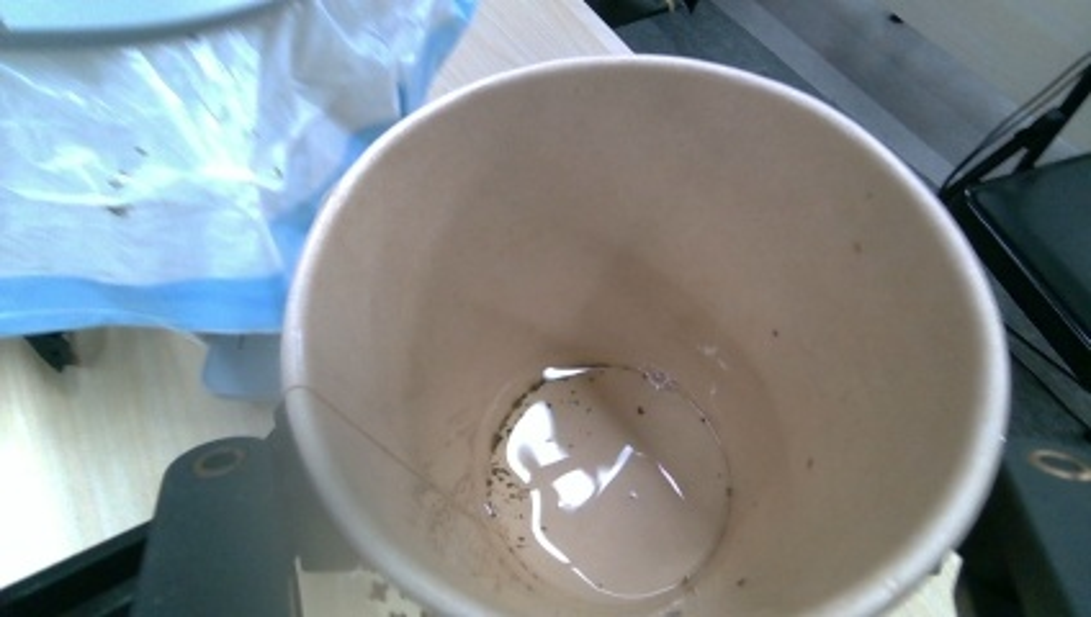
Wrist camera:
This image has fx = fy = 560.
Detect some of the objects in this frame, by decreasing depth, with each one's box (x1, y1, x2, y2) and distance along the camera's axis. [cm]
1. black chair: [939, 54, 1091, 391], 79.2 cm
2. clear blue plastic bag: [0, 0, 476, 337], 14.9 cm

